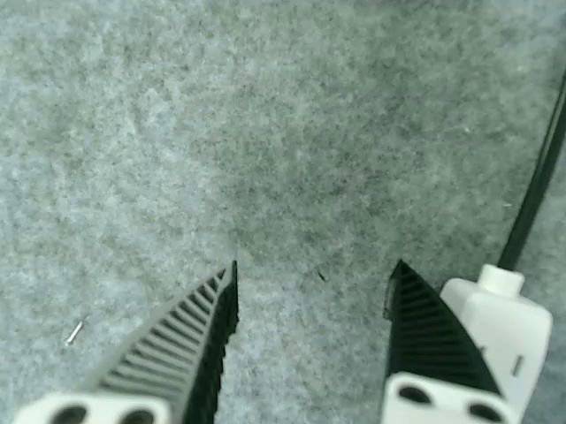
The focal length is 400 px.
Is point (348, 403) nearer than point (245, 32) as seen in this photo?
No

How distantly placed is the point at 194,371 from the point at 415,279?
6.4 centimetres

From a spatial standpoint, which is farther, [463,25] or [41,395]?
[41,395]

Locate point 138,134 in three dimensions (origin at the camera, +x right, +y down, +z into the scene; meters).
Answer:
(-0.037, -0.020, 0.110)

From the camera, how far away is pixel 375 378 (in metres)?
0.12

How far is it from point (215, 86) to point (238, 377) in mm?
87

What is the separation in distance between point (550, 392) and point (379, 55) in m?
0.12

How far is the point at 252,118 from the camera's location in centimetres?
10.9

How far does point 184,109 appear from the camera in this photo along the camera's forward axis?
109 mm

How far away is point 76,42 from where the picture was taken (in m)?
0.11

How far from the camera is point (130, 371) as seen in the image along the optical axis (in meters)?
0.08

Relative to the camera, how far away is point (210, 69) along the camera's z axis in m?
0.11

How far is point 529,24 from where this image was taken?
4.06 inches

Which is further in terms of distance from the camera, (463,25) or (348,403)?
(348,403)

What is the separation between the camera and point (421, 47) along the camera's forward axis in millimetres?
105

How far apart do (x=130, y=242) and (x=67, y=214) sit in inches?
0.75

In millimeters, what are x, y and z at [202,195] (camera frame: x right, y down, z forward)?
(-20, -3, 113)

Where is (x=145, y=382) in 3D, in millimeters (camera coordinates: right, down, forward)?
(-23, 32, 73)

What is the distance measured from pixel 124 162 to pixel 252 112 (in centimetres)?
3.8

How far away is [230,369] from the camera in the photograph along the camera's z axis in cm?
12.4

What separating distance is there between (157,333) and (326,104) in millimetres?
70
